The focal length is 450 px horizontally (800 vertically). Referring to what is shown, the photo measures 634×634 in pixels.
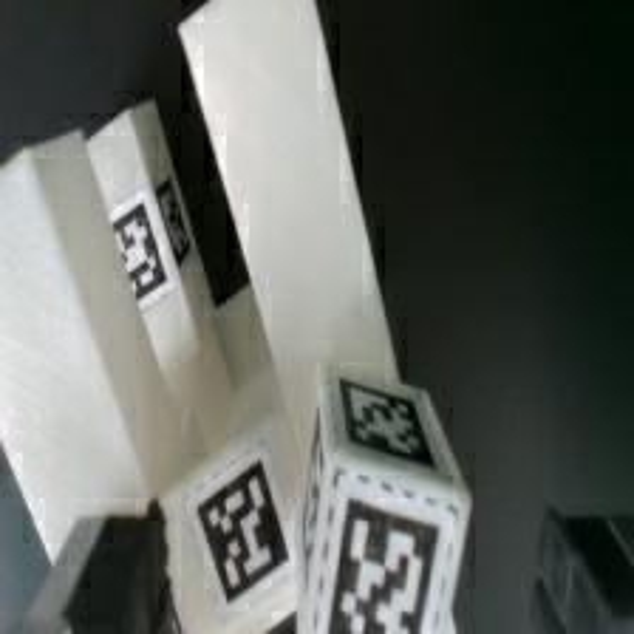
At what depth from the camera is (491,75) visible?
0.210 m

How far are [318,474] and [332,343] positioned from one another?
2.8cm

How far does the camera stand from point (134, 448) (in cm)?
12.8

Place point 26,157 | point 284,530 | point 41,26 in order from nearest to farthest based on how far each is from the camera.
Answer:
point 26,157 → point 284,530 → point 41,26

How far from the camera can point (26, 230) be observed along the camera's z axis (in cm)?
11.4

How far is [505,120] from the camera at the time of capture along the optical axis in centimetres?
21.4

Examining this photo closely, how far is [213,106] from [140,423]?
60mm

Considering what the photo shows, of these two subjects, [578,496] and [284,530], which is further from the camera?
[578,496]

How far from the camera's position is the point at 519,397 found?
0.787ft

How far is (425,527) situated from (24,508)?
0.221 m

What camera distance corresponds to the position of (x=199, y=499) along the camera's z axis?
0.132 metres

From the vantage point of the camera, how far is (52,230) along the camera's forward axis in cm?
11.6

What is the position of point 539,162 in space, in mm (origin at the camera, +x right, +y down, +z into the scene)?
(106, -41, 219)

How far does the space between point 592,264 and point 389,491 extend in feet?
0.619

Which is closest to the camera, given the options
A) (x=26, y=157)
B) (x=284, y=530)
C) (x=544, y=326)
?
(x=26, y=157)

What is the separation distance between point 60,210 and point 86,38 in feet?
0.314

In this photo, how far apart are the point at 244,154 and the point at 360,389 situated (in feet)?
0.148

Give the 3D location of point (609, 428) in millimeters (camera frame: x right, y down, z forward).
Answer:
(159, 36, 248)

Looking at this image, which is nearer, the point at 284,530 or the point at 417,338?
the point at 284,530

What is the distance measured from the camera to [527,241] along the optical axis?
8.87 inches

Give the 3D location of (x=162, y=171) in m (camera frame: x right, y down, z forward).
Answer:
(-0.069, -0.035, 0.195)

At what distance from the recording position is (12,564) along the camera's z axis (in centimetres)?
23.3

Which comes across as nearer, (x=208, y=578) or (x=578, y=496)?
(x=208, y=578)
